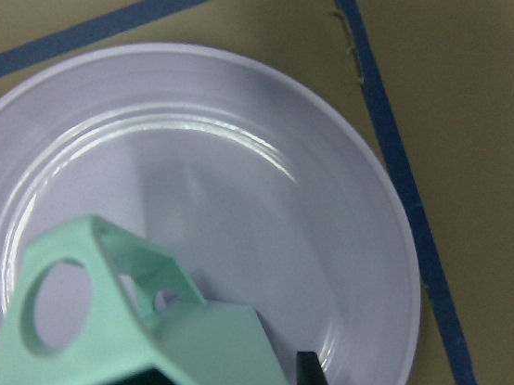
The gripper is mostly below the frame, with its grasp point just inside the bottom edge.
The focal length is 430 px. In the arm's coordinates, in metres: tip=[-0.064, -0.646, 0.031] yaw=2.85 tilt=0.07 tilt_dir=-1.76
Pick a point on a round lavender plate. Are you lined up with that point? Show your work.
Round lavender plate: at (250, 186)
Where the gripper would land: (272, 350)
Error right in the image ≈ -0.008 m
Error up in the image ≈ 0.073 m
Image right, in the arm's axes = (cos(yaw), sin(yaw)) = (cos(2.85), sin(2.85)) = (-0.958, 0.287)
Image up, in the arm's axes = (-sin(yaw), cos(yaw)) = (-0.287, -0.958)
Move = error right × image right + error up × image up = -0.008 × (-0.958, 0.287) + 0.073 × (-0.287, -0.958) = (-0.013, -0.072) m
New position = tip + move = (-0.064, -0.646) + (-0.013, -0.072) = (-0.077, -0.718) m
Length of the move = √((-0.013)² + (-0.072)²) = 0.073 m
Lined up (within 0.02 m)? 0.073 ≥ 0.02, so no
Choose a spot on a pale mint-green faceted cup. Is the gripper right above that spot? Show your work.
Pale mint-green faceted cup: at (176, 352)
Where the gripper would land: (272, 350)
Error right in the image ≈ -0.026 m
Error up in the image ≈ 0.031 m
Image right, in the arm's axes = (cos(yaw), sin(yaw)) = (cos(2.85), sin(2.85)) = (-0.958, 0.287)
Image up, in the arm's axes = (-sin(yaw), cos(yaw)) = (-0.287, -0.958)
Move = error right × image right + error up × image up = -0.026 × (-0.958, 0.287) + 0.031 × (-0.287, -0.958) = (0.016, -0.037) m
New position = tip + move = (-0.064, -0.646) + (0.016, -0.037) = (-0.048, -0.683) m
Length of the move = √(0.016² + (-0.037)²) = 0.040 m
Lined up (within 0.02 m)? 0.040 ≥ 0.02, so no
